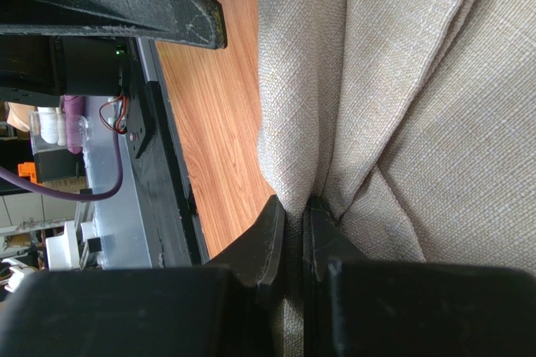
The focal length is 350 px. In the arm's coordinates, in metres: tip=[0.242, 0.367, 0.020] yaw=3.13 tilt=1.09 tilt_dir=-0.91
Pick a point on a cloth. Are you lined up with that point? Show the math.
Cloth: pixel (450, 80)
Going straight down, the gripper lands at: (313, 199)
Error right in the image ≈ 0.063 m
Error up in the image ≈ 0.046 m
Image right, in the arm's axes = (cos(yaw), sin(yaw)) = (cos(3.13), sin(3.13)) = (-1.000, 0.012)
Image up, in the arm's axes = (-sin(yaw), cos(yaw)) = (-0.012, -1.000)
Move = error right × image right + error up × image up = 0.063 × (-1.000, 0.012) + 0.046 × (-0.012, -1.000) = (-0.064, -0.045) m
Goal = tip + move = (0.242, 0.367) + (-0.064, -0.045) = (0.178, 0.322) m
Length of the move = √((-0.064)² + (-0.045)²) = 0.078 m
Lined up (within 0.02 m)? 0.078 ≥ 0.02, so no
